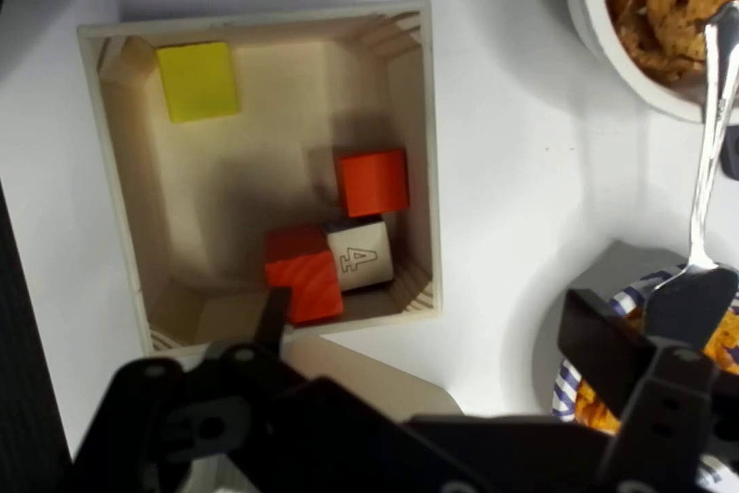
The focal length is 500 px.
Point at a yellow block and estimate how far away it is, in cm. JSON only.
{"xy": [199, 82], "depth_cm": 21.6}
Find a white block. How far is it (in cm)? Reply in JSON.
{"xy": [360, 255], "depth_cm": 24.5}
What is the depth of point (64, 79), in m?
0.236
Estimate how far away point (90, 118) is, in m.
0.242
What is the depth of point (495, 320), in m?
0.300
